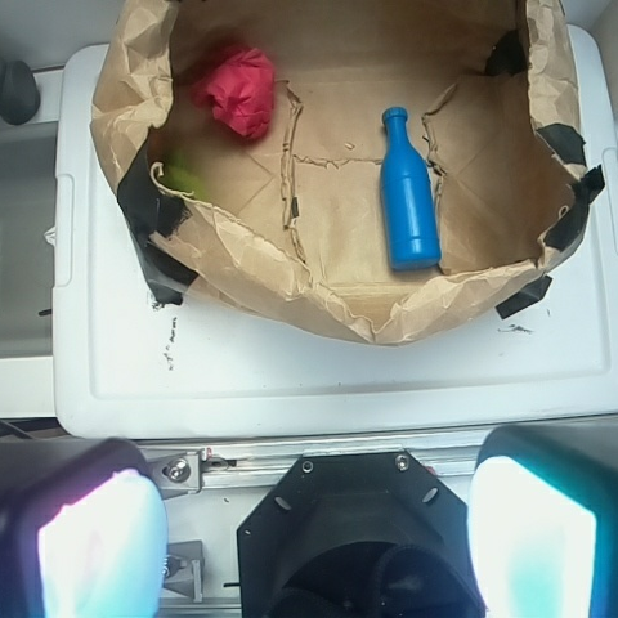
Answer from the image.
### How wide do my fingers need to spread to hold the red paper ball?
Around 1.9 in.

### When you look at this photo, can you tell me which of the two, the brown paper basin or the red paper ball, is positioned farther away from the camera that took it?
The red paper ball.

